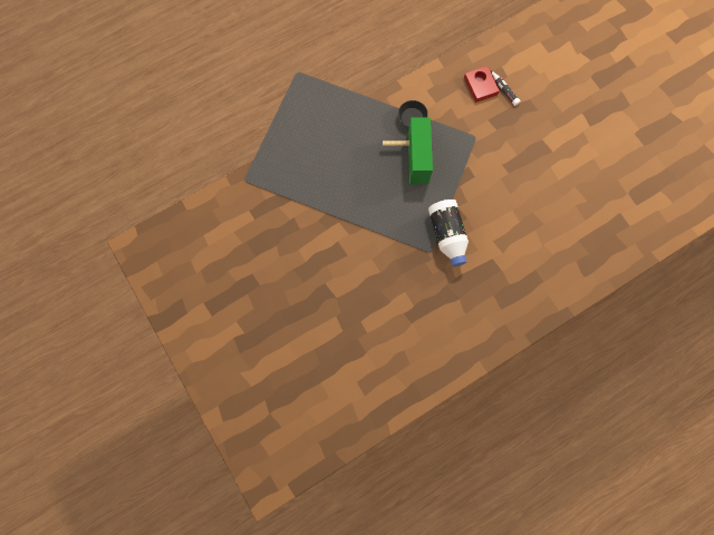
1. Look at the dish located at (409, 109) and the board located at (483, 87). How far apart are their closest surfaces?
11.2 centimeters
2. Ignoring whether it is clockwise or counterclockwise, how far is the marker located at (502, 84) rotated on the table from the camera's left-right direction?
56°
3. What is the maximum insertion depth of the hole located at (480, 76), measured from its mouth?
1.6 centimeters
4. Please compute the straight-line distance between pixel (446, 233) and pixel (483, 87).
35.6 centimeters
